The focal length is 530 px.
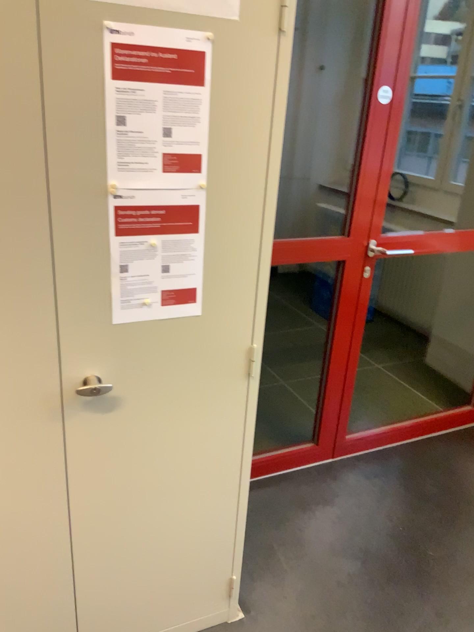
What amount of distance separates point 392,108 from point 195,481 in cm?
148

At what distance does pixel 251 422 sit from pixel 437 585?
1.08 meters

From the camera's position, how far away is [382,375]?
344 centimetres

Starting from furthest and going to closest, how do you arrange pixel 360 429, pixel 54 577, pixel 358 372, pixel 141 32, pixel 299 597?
pixel 358 372 > pixel 360 429 > pixel 299 597 > pixel 54 577 > pixel 141 32

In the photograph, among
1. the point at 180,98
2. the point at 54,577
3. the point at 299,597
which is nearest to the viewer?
the point at 180,98

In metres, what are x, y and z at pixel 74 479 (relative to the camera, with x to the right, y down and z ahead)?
(-0.39, 0.41, 1.29)

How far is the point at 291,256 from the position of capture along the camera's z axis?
6.72 feet

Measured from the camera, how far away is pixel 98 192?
3.47 feet

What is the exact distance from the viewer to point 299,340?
384 centimetres

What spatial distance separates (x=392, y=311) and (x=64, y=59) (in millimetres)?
3770

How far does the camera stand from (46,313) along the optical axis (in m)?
1.11

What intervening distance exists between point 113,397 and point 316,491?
4.56 feet

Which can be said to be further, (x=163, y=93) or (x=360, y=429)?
(x=360, y=429)

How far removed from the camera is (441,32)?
11.9ft

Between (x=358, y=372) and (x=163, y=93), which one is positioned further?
(x=358, y=372)

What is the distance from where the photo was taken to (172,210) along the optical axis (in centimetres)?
113

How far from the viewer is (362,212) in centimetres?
208

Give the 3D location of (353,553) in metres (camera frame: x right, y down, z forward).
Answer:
(0.45, 0.93, 2.02)

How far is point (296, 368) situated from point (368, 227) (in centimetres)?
151

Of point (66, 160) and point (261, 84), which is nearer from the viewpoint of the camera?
point (66, 160)

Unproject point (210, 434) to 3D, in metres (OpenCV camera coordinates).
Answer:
(-0.07, 0.33, 1.41)

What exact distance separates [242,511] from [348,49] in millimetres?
4282

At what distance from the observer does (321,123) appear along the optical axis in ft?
15.8
